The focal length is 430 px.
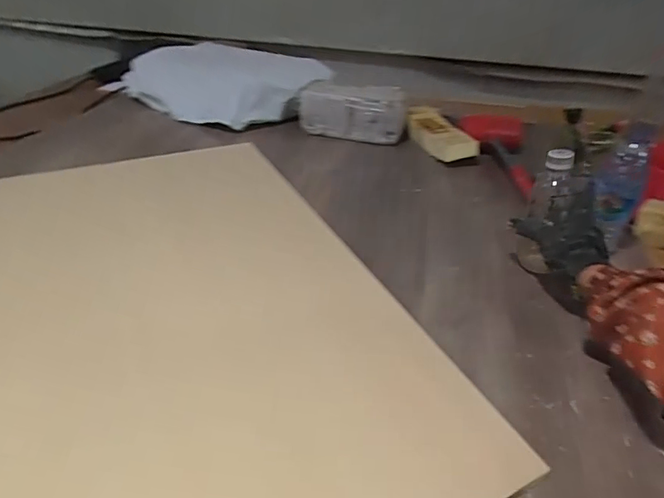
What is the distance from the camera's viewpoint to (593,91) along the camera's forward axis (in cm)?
121.7

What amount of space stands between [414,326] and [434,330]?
2.4 cm

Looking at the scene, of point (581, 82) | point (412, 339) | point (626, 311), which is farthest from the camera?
point (581, 82)

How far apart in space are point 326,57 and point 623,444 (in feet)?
3.963

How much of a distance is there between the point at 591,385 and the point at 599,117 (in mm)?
1032

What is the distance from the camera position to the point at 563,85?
124.3cm

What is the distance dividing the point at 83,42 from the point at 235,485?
148.7 centimetres

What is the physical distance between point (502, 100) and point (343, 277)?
946mm

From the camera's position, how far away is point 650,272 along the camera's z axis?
0.442 metres

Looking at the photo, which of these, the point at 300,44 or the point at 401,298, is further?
the point at 300,44

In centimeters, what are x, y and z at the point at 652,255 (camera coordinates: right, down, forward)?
(50.7, 1.0, 68.1)

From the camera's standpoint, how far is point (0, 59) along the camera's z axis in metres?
1.453

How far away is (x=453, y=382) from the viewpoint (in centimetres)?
46.8

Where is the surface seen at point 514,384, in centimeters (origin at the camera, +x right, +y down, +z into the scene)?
(19.3, 14.3, 45.5)

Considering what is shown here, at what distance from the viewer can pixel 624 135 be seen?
2.666ft

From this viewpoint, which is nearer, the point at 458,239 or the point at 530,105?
the point at 458,239

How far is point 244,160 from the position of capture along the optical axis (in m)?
0.828

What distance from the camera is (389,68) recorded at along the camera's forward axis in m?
1.258

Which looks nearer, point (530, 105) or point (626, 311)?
point (626, 311)

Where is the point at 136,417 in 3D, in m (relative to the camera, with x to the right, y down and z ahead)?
(-0.248, 0.214, 0.544)

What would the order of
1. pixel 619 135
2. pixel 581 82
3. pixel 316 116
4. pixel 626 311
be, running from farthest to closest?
pixel 581 82
pixel 316 116
pixel 619 135
pixel 626 311

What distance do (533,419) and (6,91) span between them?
1.922 metres

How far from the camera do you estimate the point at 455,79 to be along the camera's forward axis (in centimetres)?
121.7
